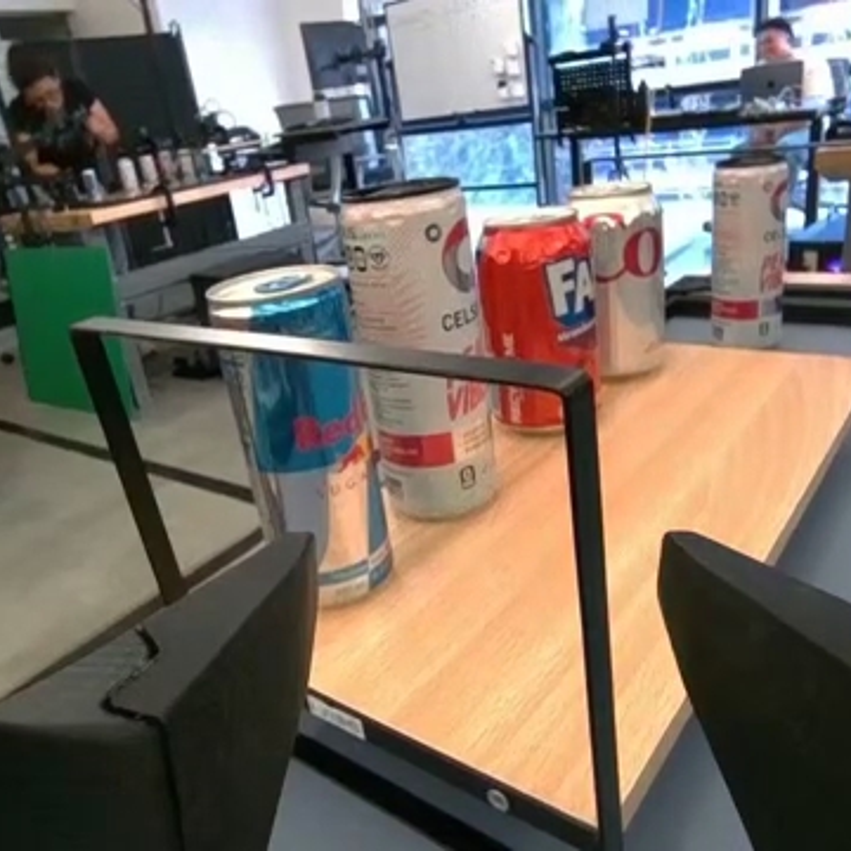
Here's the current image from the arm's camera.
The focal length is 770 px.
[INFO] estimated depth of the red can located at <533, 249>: 41.7 cm
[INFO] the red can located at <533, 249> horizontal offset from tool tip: 5.2 cm right
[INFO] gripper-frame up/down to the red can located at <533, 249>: 0.7 cm up
